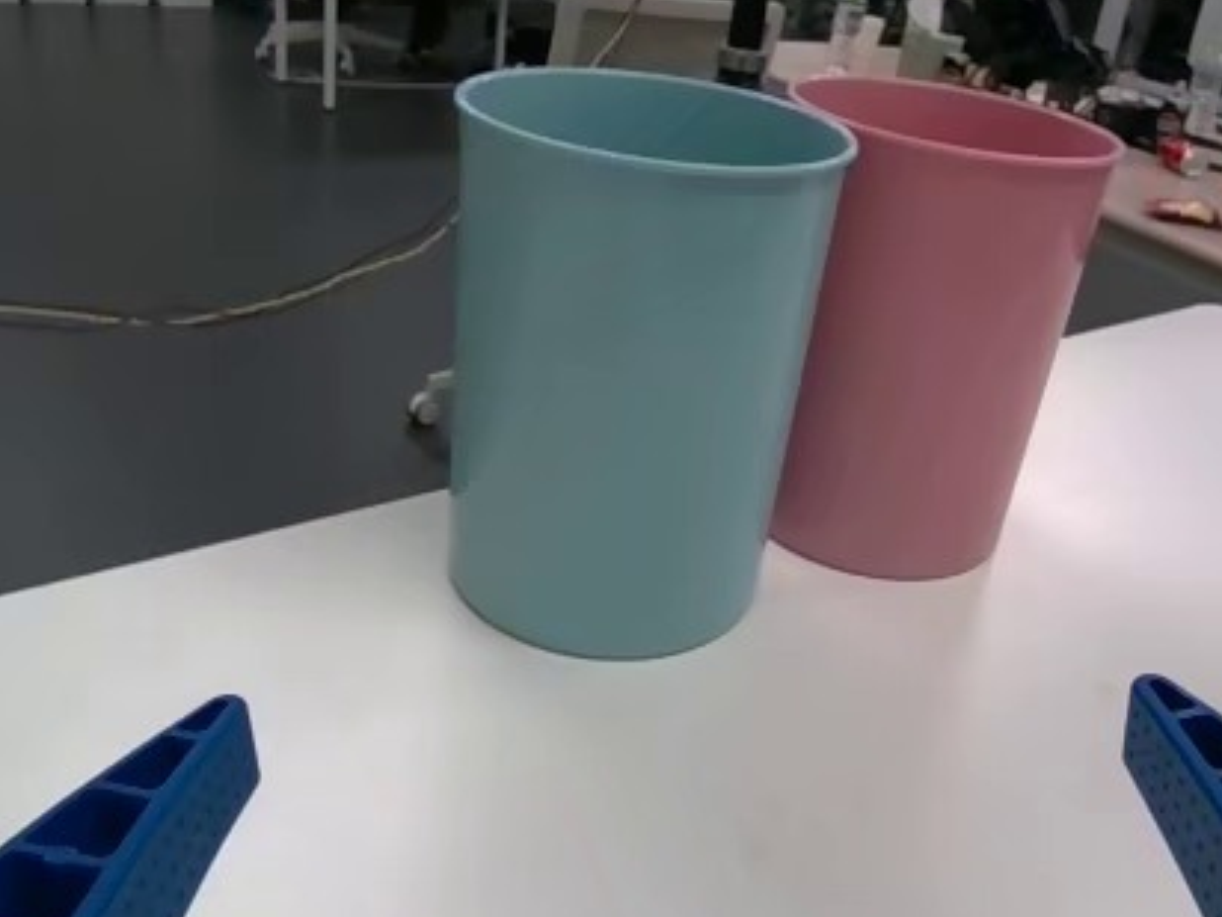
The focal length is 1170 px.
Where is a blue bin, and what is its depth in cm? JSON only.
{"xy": [633, 310], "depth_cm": 43.2}
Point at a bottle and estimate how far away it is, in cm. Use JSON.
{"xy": [852, 7], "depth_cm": 264.9}
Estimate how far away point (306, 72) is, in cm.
551.6
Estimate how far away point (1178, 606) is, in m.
0.604
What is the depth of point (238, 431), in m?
2.519
